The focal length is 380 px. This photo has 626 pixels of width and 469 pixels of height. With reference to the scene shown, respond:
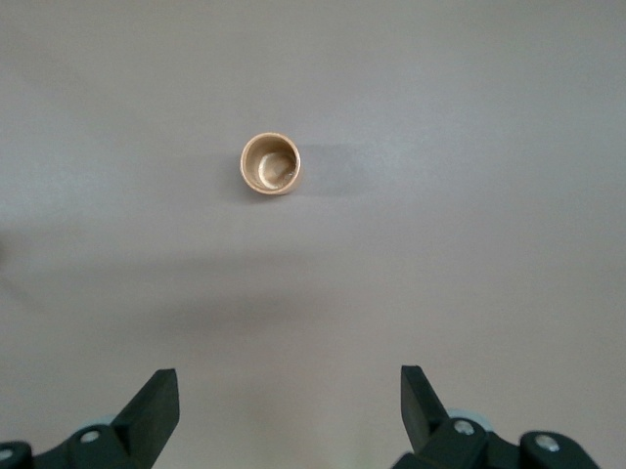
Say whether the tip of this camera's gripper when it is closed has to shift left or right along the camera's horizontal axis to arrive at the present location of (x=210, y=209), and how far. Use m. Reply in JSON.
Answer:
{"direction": "left", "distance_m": 0.164}

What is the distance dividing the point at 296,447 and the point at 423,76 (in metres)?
0.678

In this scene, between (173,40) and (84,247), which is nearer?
(173,40)

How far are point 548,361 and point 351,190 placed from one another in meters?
0.459

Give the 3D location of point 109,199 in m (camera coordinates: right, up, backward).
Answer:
(-0.348, 0.061, -0.634)

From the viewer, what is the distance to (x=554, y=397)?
26.23 inches

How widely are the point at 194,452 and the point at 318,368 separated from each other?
0.919 ft

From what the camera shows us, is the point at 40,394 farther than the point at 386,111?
Yes

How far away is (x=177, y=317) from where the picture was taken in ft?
2.154

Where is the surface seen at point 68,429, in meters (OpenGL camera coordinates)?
(-0.449, -0.353, -0.683)

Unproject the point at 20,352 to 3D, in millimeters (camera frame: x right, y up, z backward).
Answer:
(-525, -207, -667)

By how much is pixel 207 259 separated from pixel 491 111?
529mm

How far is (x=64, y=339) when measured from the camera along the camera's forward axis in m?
0.663

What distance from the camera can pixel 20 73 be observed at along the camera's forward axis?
2.009ft

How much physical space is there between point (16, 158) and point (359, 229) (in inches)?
23.12

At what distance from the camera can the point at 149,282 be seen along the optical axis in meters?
0.650

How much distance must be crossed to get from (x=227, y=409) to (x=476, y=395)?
0.446 metres

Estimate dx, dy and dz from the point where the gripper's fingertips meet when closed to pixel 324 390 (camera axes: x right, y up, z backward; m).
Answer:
(0.027, -0.214, -0.506)

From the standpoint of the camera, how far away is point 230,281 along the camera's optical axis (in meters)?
0.649

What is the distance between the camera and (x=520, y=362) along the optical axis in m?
0.660

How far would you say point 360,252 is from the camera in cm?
64.0

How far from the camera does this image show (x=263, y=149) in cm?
56.6

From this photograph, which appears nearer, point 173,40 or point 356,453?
point 173,40

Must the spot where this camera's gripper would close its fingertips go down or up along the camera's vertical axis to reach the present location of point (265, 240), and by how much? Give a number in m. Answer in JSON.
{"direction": "up", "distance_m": 0.052}

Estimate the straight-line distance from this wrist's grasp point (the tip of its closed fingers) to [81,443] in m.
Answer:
0.082
